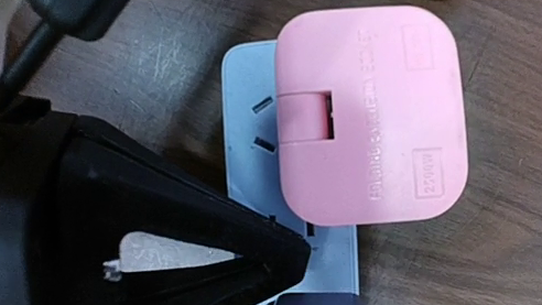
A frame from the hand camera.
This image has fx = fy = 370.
- In pixel coordinates, is x of the socket strip minus x of the pink adapter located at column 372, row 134 negative or positive?
A. negative
B. positive
- A
- If the image is rotated 180 degrees, which side of the socket strip does the pink adapter end up on: right or left?
A. left
B. right
- A
- Which of the socket strip or the pink adapter survives longer if the picture is cropped upward from its bottom?
A. the pink adapter
B. the socket strip
- B
